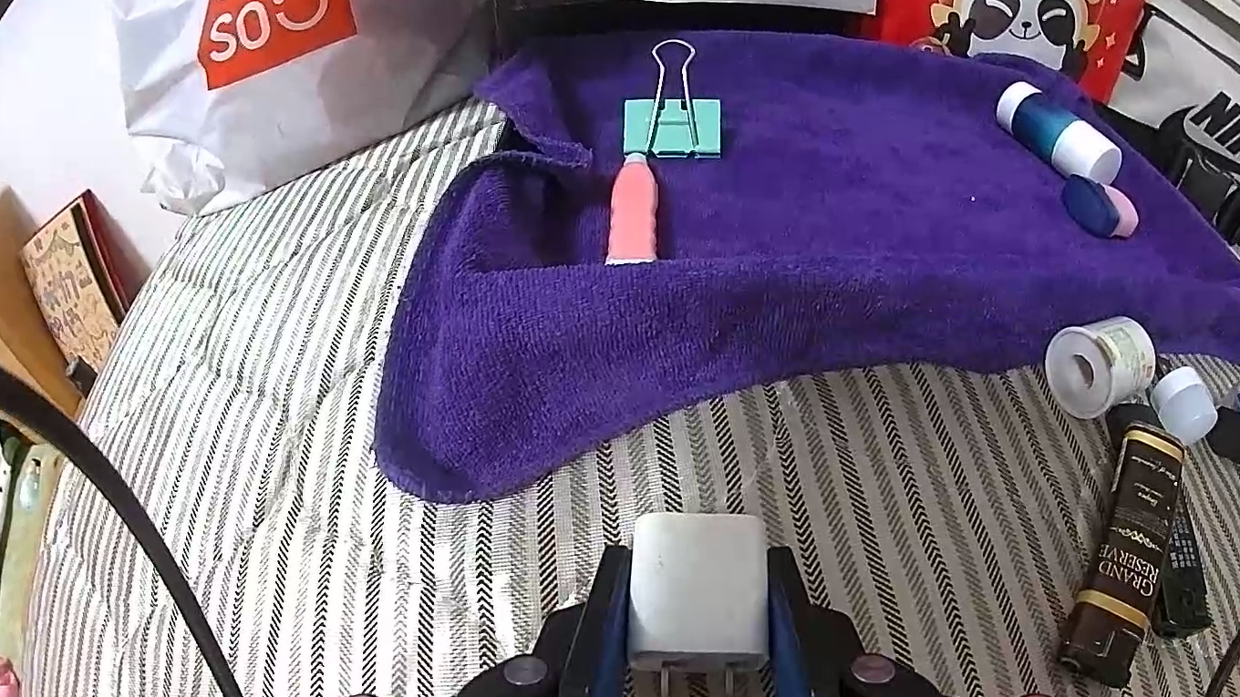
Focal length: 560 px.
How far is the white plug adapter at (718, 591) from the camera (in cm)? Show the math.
Real size ≈ 2.6 cm
Endpoints: (630, 591), (767, 591)
Apparent size = 767 - 630 = 137 px
Distance from the camera = focal length × real size / apparent size = 560 × 2.6 / 137 = 10.6 cm
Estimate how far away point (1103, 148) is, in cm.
21.1
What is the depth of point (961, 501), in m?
0.139
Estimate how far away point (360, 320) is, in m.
0.175
